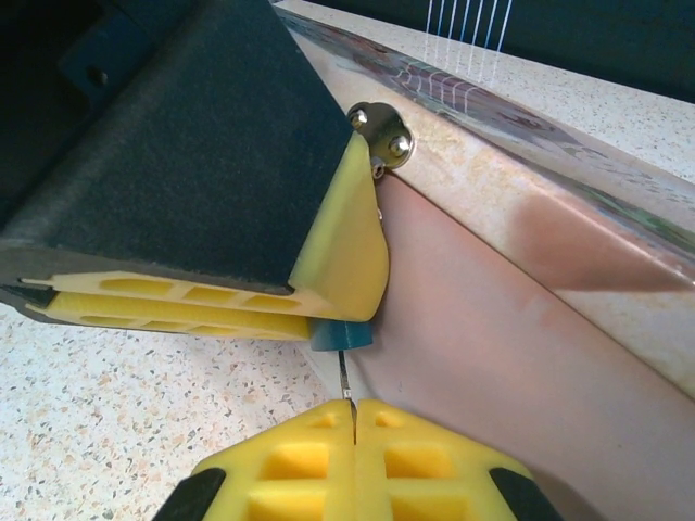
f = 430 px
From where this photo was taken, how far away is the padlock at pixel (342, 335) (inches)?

3.9

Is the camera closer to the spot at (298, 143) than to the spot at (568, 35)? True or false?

true

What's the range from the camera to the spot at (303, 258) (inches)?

2.9

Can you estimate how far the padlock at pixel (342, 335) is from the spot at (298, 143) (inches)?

1.8

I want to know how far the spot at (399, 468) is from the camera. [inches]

2.9

